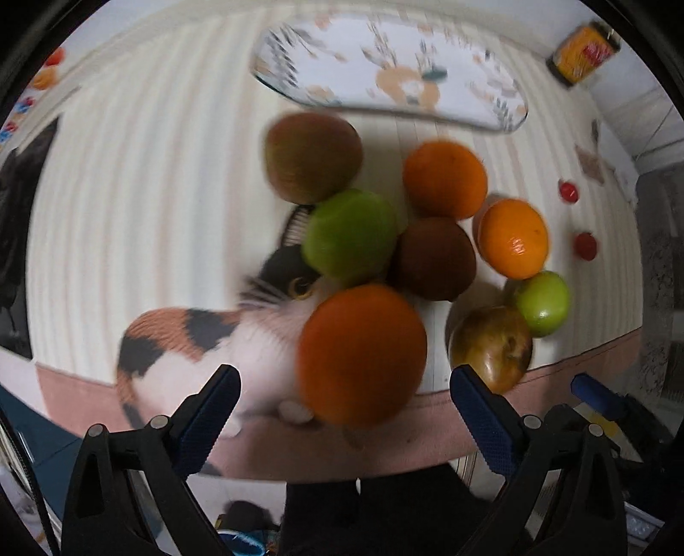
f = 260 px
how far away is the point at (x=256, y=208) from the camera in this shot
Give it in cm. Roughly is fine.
Around 17 centimetres

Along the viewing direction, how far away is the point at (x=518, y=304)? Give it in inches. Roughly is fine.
Around 6 inches

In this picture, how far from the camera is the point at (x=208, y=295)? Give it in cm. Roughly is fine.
Around 16 centimetres

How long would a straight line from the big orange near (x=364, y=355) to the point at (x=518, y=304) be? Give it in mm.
Around 129 millimetres

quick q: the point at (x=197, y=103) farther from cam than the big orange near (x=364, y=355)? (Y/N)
Y

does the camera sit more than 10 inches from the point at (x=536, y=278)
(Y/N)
N

